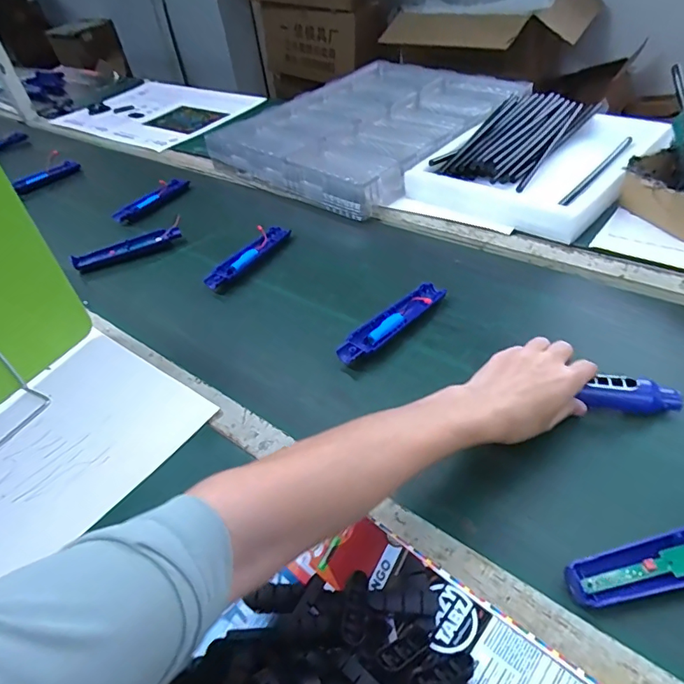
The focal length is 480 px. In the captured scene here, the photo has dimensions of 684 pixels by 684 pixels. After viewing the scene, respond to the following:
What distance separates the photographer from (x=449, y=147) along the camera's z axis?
2.784 ft

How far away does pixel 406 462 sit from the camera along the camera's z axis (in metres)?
0.34

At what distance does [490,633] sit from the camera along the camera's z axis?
33.2cm

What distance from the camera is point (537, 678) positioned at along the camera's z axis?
1.016 ft

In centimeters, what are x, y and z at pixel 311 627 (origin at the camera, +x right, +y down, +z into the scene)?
(-2.0, 18.8, 32.0)

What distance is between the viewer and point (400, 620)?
1.138ft

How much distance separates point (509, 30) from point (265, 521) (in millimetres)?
1955

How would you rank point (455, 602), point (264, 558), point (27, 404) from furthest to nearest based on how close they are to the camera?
point (27, 404) > point (455, 602) > point (264, 558)

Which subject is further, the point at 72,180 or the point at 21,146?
the point at 21,146

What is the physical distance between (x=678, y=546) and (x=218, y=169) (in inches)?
38.65

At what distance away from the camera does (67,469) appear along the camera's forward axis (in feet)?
1.60

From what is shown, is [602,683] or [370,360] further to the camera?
[370,360]

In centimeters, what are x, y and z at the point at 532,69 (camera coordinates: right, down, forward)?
(70.1, -100.3, 178.0)

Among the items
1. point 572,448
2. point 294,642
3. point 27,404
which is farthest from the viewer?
point 27,404

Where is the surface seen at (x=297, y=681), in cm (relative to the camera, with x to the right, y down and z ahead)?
(-2.6, 19.7, 28.2)

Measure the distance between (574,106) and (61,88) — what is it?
192.7cm

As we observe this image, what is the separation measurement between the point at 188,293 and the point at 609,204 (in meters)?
0.64

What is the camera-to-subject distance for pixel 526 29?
1.70 meters

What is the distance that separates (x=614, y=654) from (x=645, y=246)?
0.51 meters

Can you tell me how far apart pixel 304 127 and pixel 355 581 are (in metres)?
0.92

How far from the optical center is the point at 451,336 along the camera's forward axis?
1.936 feet

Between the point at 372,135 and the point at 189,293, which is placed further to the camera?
the point at 372,135

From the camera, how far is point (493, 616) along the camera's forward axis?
0.34 m
